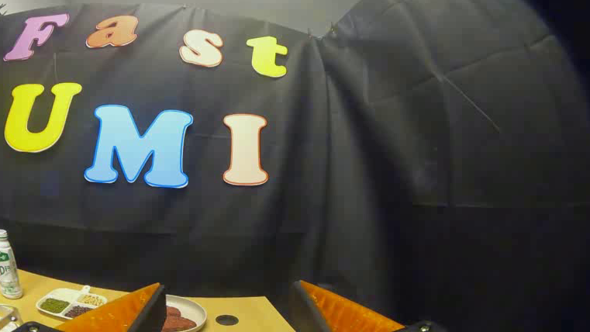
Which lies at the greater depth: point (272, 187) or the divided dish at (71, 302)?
Looks like point (272, 187).
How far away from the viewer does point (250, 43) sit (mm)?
Maybe 1105mm.
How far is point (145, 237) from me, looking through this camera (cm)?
That's 68.1cm.
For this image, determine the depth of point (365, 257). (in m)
It's roughly 0.758m from the lens.
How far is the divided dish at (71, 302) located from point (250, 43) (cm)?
I get 134.1cm.
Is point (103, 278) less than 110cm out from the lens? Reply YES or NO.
YES
